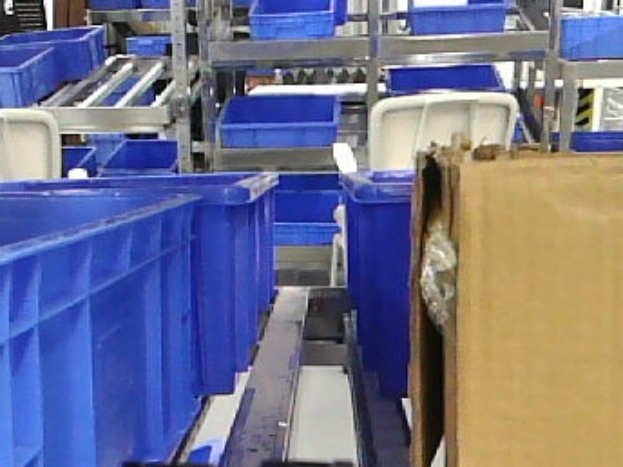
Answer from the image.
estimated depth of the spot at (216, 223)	65.6 centimeters
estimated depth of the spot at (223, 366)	68.3 centimeters
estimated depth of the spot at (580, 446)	35.4 centimeters
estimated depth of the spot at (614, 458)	35.3 centimeters
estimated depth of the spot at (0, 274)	28.3 centimeters
